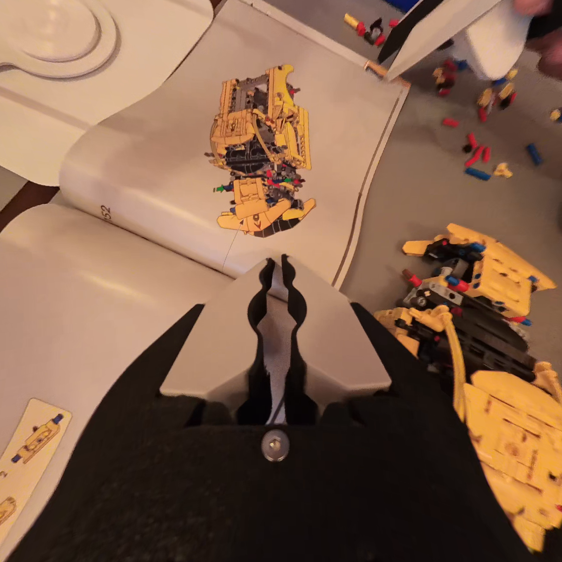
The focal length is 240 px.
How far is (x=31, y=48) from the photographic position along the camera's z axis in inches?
6.89

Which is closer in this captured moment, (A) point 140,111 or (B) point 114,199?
(B) point 114,199

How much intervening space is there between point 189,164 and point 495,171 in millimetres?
288

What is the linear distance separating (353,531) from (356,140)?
25.4cm

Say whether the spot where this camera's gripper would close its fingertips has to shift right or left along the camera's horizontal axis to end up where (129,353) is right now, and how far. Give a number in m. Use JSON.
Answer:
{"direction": "left", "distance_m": 0.091}

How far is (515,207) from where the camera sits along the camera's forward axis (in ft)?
0.766

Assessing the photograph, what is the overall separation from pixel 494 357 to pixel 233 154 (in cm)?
23.1

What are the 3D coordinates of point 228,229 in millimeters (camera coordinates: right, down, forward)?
(-34, -33, 152)

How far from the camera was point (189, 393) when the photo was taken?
6.4 centimetres

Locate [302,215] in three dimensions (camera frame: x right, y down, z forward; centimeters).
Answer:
(1.5, -4.7, 16.8)

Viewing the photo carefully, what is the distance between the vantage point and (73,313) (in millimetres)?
138

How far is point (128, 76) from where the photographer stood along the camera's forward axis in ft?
0.627

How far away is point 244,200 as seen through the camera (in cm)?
16.1

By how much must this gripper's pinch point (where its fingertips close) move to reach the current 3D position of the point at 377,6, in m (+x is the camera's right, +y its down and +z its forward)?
(0.103, -0.279, 0.099)

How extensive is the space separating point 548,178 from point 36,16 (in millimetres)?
480

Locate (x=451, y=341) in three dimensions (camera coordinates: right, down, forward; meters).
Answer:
(0.099, 0.035, 0.137)

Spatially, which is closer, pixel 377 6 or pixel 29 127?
pixel 29 127

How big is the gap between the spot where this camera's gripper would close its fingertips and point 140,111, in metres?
0.152

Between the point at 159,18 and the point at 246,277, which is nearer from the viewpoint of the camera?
the point at 246,277

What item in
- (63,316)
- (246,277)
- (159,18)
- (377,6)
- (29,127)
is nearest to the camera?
(246,277)

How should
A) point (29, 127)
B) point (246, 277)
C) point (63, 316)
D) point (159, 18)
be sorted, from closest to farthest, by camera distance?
point (246, 277) < point (63, 316) < point (29, 127) < point (159, 18)

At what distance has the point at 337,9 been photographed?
242mm

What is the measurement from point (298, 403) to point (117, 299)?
12.9 centimetres

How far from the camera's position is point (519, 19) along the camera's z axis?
14.1 centimetres

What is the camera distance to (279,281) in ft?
0.522

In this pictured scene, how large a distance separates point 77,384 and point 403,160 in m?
0.306

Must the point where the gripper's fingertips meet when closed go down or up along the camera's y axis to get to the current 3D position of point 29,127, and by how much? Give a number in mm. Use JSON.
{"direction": "up", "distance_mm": 98}
